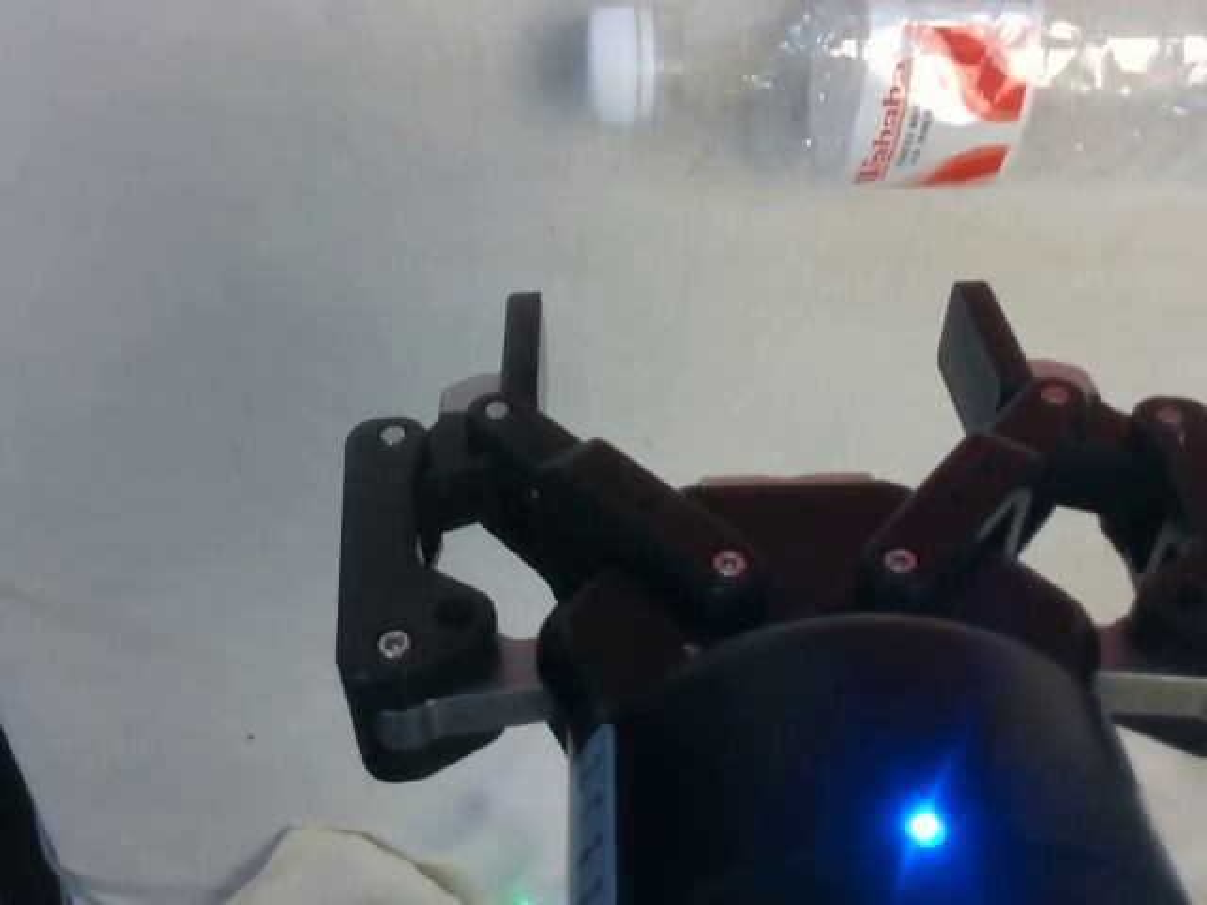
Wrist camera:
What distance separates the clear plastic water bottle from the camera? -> approximately 12.4 in
